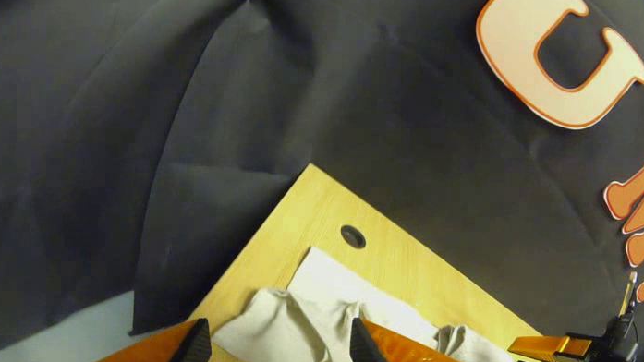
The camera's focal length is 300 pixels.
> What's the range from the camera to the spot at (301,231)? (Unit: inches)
roughly 17.5 inches
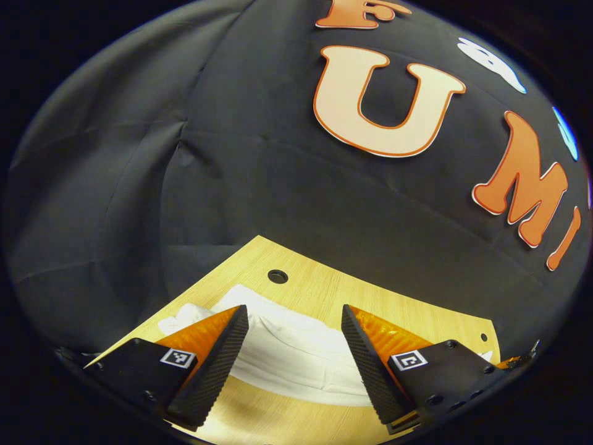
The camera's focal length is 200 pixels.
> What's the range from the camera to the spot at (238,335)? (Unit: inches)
roughly 4.1 inches
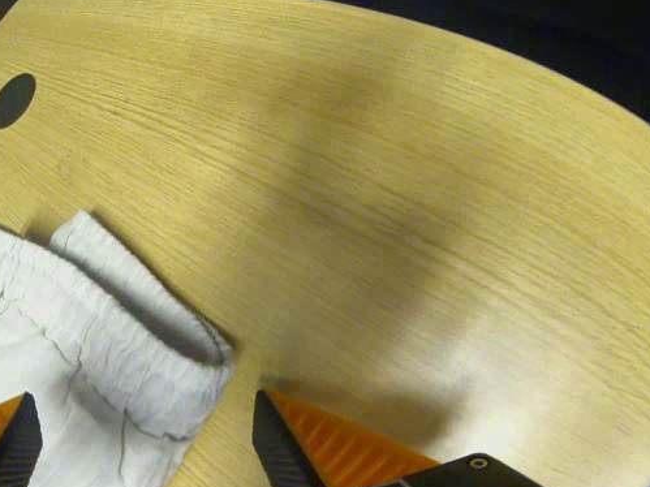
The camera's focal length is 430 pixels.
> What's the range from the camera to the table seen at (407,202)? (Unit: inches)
roughly 7.0 inches
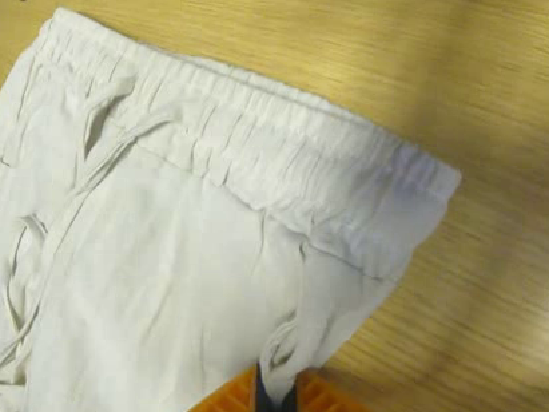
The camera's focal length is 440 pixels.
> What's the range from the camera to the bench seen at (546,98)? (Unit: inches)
roughly 4.4 inches
